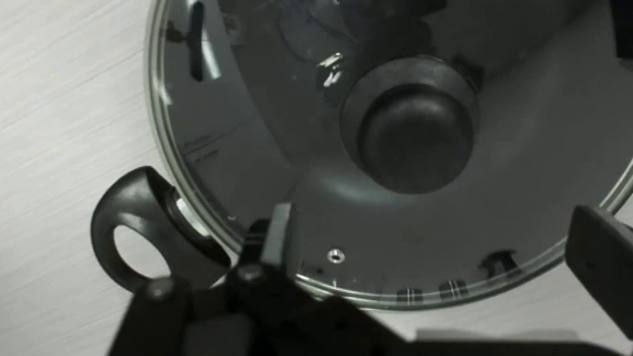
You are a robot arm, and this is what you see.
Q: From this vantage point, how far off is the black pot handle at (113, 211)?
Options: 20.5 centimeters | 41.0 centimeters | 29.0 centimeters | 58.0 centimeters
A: 29.0 centimeters
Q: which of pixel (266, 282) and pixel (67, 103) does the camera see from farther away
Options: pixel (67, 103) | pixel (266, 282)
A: pixel (67, 103)
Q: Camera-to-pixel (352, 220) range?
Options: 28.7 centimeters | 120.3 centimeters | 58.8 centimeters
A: 28.7 centimeters
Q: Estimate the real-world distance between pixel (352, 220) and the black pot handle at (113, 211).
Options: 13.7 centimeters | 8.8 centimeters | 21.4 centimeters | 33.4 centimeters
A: 13.7 centimeters
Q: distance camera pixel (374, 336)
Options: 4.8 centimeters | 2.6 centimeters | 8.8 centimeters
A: 8.8 centimeters
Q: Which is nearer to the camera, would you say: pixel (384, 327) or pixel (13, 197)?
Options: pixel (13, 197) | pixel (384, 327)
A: pixel (384, 327)
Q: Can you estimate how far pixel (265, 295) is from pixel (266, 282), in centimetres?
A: 0.5 centimeters
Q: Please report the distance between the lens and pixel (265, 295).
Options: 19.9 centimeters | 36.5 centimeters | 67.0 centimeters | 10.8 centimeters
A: 10.8 centimeters
